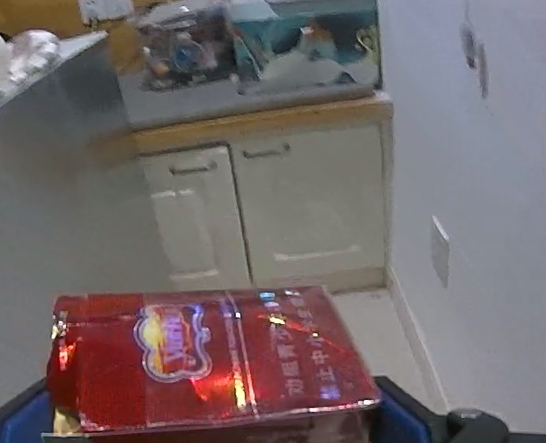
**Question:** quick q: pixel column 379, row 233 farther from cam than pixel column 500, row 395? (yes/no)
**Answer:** yes

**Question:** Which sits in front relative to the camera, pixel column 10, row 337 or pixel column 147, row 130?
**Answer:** pixel column 10, row 337

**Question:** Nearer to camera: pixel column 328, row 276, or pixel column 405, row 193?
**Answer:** pixel column 405, row 193

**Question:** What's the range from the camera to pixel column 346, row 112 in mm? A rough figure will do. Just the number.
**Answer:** 1196

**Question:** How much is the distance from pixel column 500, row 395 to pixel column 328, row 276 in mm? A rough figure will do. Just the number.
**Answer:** 721

